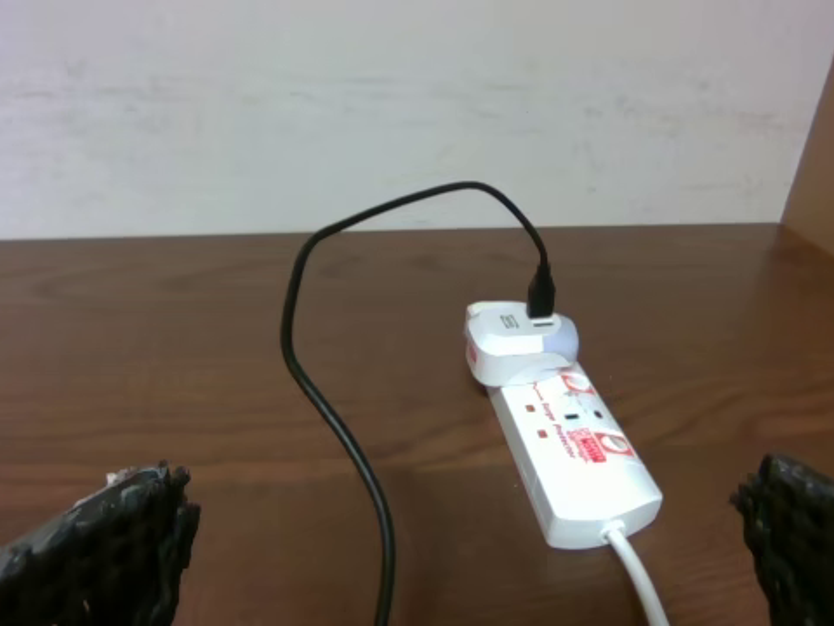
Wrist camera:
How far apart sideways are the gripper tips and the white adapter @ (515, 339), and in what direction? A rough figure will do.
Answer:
Probably 4 cm right.
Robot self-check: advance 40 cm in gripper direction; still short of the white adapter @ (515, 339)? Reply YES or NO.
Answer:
NO
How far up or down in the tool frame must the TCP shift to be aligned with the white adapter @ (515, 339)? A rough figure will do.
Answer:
It's 9 cm down.
